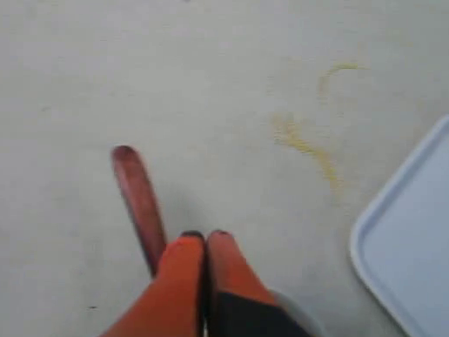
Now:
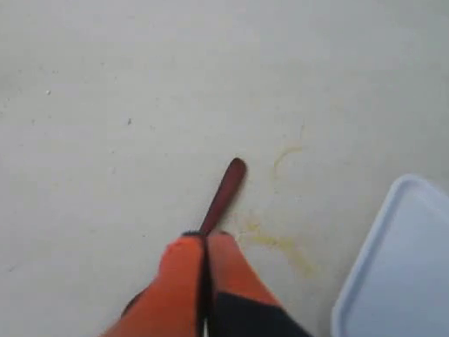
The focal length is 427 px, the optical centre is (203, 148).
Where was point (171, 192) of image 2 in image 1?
[214, 77]
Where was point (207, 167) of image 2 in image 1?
[254, 63]
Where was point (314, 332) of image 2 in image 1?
[332, 240]
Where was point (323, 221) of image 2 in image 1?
[359, 143]
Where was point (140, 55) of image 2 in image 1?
out of view
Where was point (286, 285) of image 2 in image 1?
[313, 191]
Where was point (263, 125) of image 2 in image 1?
[316, 38]
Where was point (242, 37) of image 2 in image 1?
out of view
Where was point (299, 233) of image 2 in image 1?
[334, 148]
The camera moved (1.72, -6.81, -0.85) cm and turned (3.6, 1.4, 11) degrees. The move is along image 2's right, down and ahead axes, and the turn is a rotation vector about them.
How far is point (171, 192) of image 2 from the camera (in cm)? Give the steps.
In image 1: (214, 77)
Lens distortion: small
Corrected for the turn = (214, 77) rotated by (-3.6, -1.4, -11) degrees = (192, 104)
Parallax in y = 104 − 192 = -88 px
Pixels from centre = 104 − 148 = -44 px
Depth = (focal length × move down − pixels from centre × move ahead) / parallax = (427 × (-6.81) − (-44) × (-0.85)) / (-88) = (-2907.87 − 37.4) / (-88) = -2945.27 / (-88) = 33.5 cm
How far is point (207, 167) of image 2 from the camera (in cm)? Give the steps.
In image 1: (254, 63)
Lens distortion: small
Corrected for the turn = (254, 63) rotated by (-3.6, -1.4, -11) degrees = (229, 84)
Parallax in y = 84 − 167 = -83 px
Pixels from centre = 84 − 148 = -64 px
Depth = (focal length × move down − pixels from centre × move ahead) / parallax = (427 × (-6.81) − (-64) × (-0.85)) / (-83) = (-2907.87 − 54.4) / (-83) = -2962.27 / (-83) = 35.7 cm
